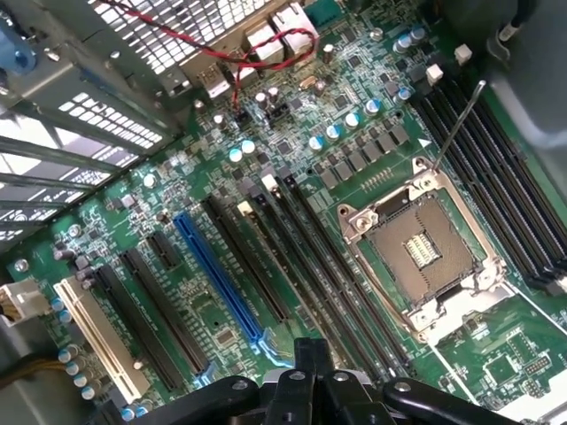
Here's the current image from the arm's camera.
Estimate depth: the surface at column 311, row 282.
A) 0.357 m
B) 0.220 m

B

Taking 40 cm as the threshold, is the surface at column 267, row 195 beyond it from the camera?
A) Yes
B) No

B

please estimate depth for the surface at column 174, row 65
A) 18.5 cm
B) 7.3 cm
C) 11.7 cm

A

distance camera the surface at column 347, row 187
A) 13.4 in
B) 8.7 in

B

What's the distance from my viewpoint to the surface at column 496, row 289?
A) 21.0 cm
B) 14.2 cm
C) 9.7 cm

A

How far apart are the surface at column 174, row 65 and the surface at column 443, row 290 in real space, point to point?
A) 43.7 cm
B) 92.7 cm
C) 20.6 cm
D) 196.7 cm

C

